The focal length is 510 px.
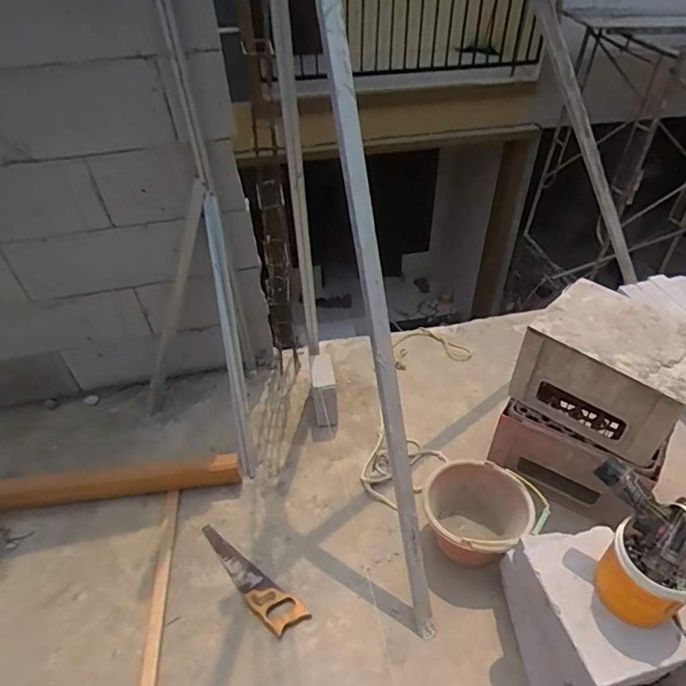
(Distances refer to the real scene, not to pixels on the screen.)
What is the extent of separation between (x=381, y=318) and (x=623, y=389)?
66.4 centimetres

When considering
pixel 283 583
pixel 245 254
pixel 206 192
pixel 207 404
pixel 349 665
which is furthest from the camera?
pixel 207 404

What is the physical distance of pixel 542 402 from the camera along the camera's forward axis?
1434mm

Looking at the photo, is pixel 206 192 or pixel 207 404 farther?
pixel 207 404

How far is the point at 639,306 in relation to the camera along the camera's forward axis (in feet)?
4.469

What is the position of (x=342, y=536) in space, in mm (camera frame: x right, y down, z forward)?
(-3, 579, 1457)

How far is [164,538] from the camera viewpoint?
58.23 inches

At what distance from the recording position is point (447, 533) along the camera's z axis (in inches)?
51.34

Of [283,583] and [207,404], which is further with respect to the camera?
[207,404]

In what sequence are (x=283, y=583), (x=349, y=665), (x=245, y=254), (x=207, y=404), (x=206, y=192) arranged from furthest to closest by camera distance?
(x=207, y=404), (x=245, y=254), (x=206, y=192), (x=283, y=583), (x=349, y=665)

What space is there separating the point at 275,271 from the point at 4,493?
3.566ft

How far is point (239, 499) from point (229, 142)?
1051 millimetres

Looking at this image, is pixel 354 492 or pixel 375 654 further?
pixel 354 492

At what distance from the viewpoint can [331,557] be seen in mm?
1409

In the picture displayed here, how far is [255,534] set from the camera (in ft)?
4.868

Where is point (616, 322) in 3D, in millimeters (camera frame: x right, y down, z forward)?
(717, -49, 1314)

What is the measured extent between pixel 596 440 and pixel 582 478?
5.32 inches

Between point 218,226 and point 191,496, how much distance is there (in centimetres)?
83.4

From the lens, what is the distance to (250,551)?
1.436 metres

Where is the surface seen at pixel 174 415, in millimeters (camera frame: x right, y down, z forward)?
(-614, 273, 1861)

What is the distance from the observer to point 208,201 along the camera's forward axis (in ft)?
4.961

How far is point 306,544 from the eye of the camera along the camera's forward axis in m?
1.450

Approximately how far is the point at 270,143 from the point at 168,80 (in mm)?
300
